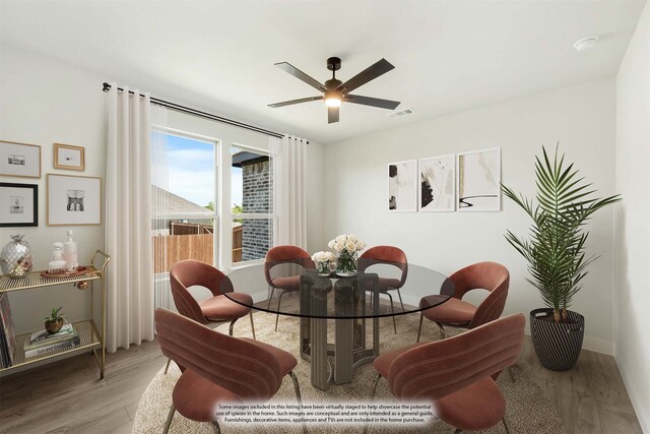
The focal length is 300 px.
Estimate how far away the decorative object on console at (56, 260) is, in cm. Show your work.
Endpoints: (57, 242), (56, 274)
Actual span ≈ 24.5 cm
Span in the image = √((57 - 56)² + (274 - 242)²) = 32 px
Distance from the camera = focal length × actual span / span in the image = 300 × 24.5 / 32 = 229.7 cm
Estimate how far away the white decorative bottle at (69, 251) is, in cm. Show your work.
Endpoints: (69, 229), (71, 272)
Actual span ≈ 33.7 cm
Span in the image = √((71 - 69)² + (272 - 229)²) = 43 px
Distance from the camera = focal length × actual span / span in the image = 300 × 33.7 / 43 = 235.1 cm
